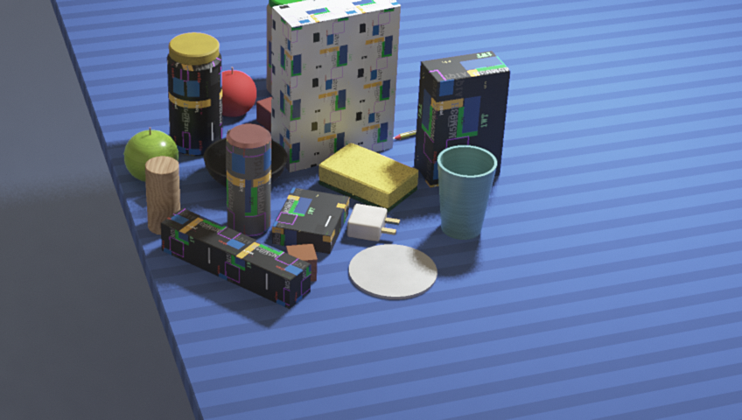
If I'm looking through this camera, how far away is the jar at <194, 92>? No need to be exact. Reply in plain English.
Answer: The distance between the lens and the jar at <194, 92> is 2.0 metres.
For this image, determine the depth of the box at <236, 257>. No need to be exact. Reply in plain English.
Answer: In camera coordinates, the box at <236, 257> has a depth of 1.8 metres.
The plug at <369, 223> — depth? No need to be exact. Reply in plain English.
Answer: From the viewpoint of this photo, the plug at <369, 223> is 1.9 metres away.
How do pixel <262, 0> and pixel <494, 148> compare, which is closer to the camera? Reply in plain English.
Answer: Of pixel <494, 148> and pixel <262, 0>, the one nearer the lens is pixel <494, 148>.
